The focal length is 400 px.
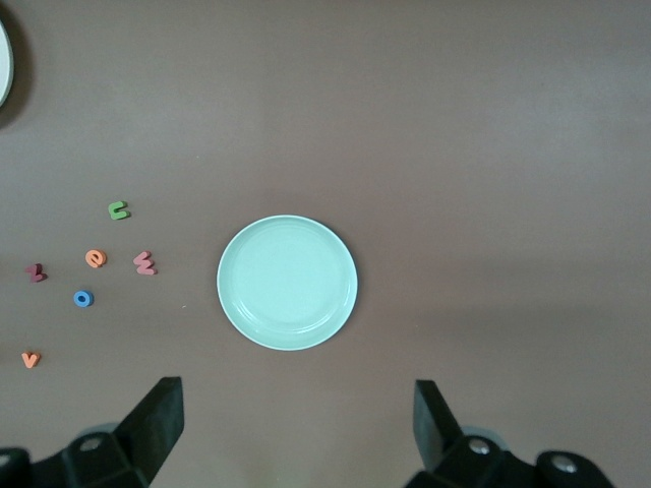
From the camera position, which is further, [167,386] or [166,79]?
[166,79]

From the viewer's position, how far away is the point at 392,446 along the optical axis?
0.626 m

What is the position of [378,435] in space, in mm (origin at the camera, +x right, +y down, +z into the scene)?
(81, 302, 623)

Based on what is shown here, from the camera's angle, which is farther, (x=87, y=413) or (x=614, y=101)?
(x=87, y=413)

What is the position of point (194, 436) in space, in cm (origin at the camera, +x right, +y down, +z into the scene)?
(-21.7, 31.1, 63.6)

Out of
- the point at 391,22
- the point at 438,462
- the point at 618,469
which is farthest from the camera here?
the point at 618,469

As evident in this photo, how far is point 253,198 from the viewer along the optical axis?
56.2 cm

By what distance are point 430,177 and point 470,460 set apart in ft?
1.593

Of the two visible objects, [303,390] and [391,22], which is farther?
[303,390]

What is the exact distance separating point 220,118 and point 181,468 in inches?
22.20

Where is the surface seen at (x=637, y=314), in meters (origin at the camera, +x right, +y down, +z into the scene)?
(0.454, 0.102, 0.573)

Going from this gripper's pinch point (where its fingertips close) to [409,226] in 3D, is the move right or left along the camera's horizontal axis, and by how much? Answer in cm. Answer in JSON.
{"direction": "right", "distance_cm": 12.7}

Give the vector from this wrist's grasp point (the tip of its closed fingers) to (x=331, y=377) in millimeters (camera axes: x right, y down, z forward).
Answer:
(15, 145, 444)

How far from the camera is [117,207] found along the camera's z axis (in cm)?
56.8

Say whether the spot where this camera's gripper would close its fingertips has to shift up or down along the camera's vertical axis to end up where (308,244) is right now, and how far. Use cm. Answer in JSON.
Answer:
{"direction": "up", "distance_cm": 6.1}

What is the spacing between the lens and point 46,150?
0.560 meters

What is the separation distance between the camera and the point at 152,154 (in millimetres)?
556

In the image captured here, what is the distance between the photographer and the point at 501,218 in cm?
55.5

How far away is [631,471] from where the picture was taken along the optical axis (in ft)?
2.021

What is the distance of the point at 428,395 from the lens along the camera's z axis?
13.2 centimetres

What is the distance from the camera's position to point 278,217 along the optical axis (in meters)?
0.540

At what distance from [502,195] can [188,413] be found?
1.918ft

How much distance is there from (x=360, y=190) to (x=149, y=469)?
46.8 cm

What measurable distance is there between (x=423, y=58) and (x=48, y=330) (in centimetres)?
69.0

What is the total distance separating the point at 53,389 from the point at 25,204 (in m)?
0.299

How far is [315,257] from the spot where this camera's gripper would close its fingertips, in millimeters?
407

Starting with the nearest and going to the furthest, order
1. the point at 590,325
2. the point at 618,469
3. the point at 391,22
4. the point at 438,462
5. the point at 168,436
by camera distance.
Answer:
the point at 438,462
the point at 168,436
the point at 391,22
the point at 590,325
the point at 618,469
